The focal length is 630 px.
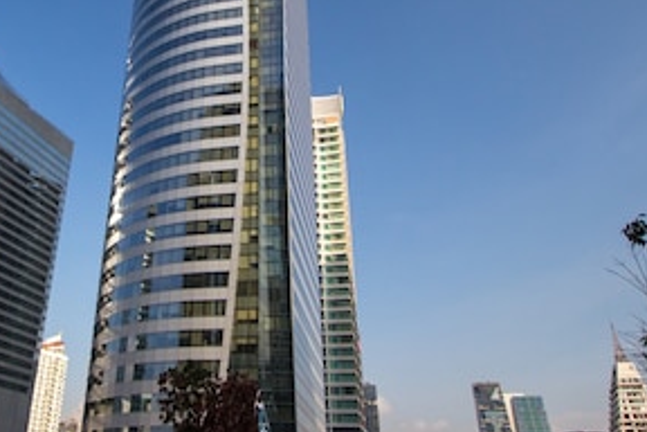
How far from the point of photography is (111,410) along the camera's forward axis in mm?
68169

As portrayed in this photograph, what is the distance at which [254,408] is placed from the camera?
60.4 ft

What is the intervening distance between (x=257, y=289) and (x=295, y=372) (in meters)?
9.68

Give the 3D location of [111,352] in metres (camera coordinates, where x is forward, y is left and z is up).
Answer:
(71.00, 24.68, -15.15)

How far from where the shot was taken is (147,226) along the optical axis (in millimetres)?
72995

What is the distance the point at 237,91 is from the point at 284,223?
1692 centimetres

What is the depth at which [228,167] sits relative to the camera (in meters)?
72.5

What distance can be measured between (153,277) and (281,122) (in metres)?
24.8

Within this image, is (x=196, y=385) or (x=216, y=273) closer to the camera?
(x=196, y=385)

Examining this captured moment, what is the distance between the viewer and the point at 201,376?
19.4 m

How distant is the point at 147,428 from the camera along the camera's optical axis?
2558 inches

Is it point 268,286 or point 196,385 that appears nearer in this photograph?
point 196,385

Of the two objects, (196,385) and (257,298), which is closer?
(196,385)

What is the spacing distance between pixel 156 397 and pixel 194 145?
91.8ft

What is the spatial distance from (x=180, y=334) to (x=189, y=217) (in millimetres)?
12728

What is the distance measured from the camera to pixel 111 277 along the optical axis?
251 ft

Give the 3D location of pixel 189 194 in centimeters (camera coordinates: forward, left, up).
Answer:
(7204, 1617, 260)

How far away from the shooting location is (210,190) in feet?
236

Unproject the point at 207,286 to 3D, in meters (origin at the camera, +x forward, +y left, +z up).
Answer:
(68.86, 13.27, -7.39)

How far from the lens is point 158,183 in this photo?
242ft

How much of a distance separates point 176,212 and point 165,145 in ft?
30.3
